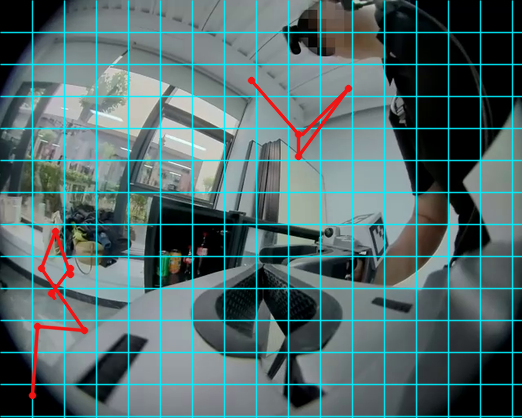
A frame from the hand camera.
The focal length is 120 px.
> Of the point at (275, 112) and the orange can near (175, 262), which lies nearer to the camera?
the orange can near (175, 262)
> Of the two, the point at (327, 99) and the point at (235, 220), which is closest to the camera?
the point at (235, 220)
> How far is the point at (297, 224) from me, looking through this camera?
0.97 m
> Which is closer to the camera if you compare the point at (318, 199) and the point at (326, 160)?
the point at (318, 199)
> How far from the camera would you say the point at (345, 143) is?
1.35 m
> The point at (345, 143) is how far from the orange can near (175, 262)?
2.08 m
